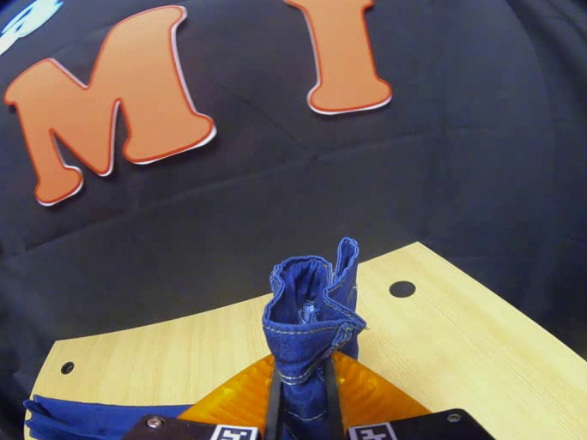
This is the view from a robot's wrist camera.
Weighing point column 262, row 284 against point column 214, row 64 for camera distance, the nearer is point column 214, row 64.
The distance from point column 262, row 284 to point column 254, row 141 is 0.32 m.
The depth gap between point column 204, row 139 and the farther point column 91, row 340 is 0.13 m.
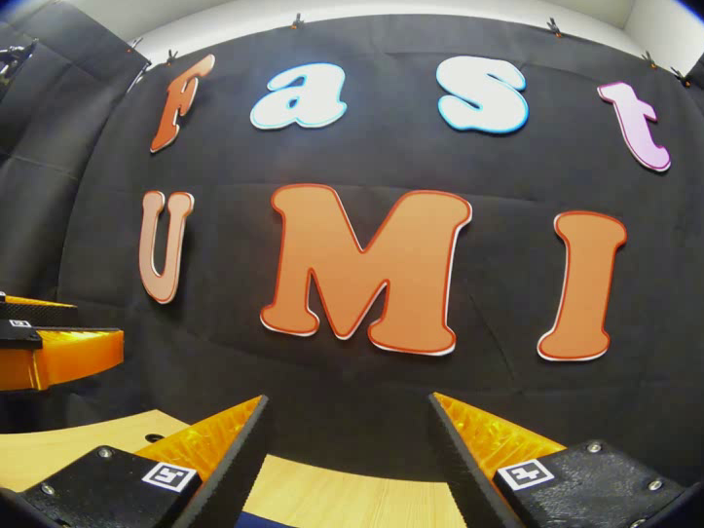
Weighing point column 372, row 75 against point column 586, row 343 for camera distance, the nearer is point column 586, row 343.
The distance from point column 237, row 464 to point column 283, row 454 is 0.59 m.
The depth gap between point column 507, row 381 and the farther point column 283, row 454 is 0.10 m.
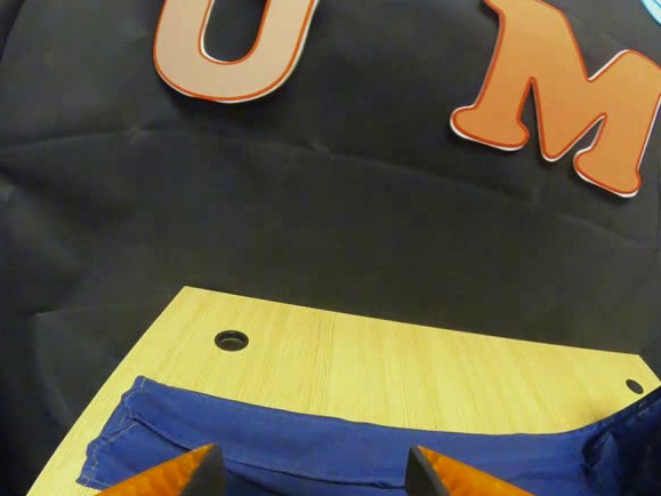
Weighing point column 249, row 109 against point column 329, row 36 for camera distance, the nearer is point column 329, row 36.
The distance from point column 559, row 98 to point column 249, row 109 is 0.45 m.
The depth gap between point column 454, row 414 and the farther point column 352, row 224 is 0.12 m.
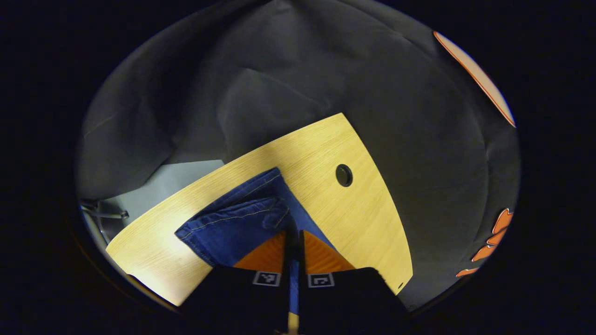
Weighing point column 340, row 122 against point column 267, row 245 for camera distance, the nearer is point column 267, row 245.
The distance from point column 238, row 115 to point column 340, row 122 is 0.43 m.
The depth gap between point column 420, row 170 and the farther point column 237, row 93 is 0.16 m.
